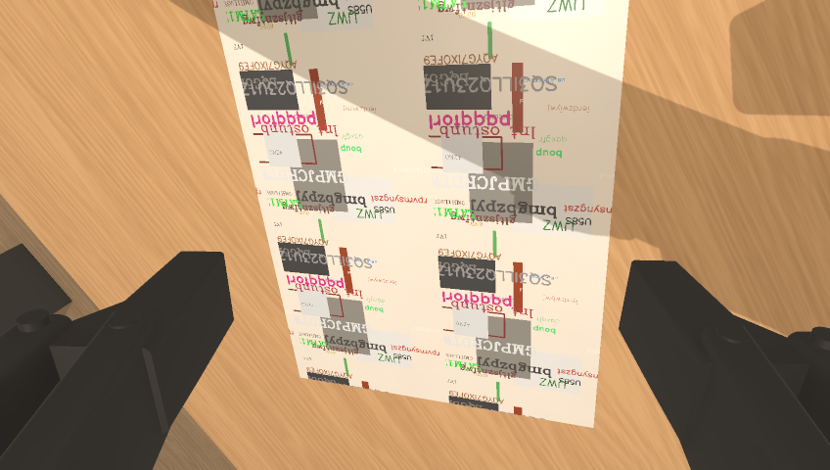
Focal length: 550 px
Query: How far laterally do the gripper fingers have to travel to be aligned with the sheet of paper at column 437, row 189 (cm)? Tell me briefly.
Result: It's 0.5 cm to the right.
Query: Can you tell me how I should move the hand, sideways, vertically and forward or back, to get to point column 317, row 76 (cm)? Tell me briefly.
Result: 6.0 cm to the left, 1.6 cm up and 19.7 cm forward.
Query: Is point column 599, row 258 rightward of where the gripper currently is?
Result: yep
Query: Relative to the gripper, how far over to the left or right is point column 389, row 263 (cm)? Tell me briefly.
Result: Something like 2.4 cm to the left.
